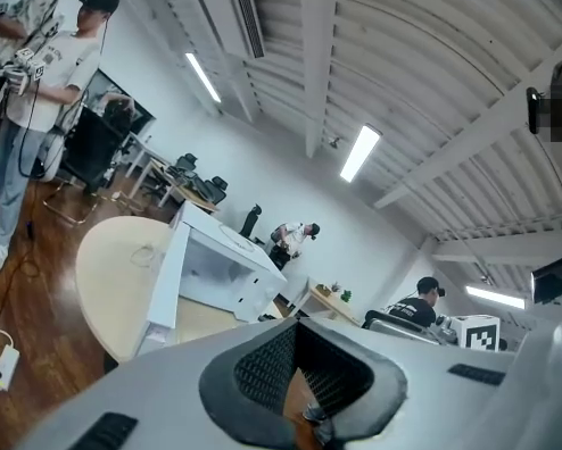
### Estimate how far from the lens pixel [430, 111] is. Use feet. A rough figure will do. Reply in plain English.
The z-distance from the camera to pixel [430, 111] is 4 feet.

### Can you measure pixel [339, 163] to pixel [372, 315]? Use feet. A rough figure will do. Reply in plain English.
A straight line from pixel [339, 163] to pixel [372, 315] would be 12 feet long.

### Could you estimate how far pixel [320, 207] is from the camera? Use feet. A rough figure will do. Reply in plain English.
The z-distance from the camera to pixel [320, 207] is 11 feet.

### Which one is closer up, pixel [229, 105] or pixel [339, 163]? Reply in plain English.
Depth-wise, of pixel [229, 105] and pixel [339, 163], the nearer is pixel [339, 163].

### Pixel [170, 103] — depth? Use feet. A rough figure will do. Reply in plain English.
The distance between the camera and pixel [170, 103] comes out to 11 feet.

### For this photo, is pixel [398, 272] or pixel [372, 315] closer to the camera? Reply in plain English.
In the depth comparison of pixel [398, 272] and pixel [372, 315], the closer one is pixel [372, 315].

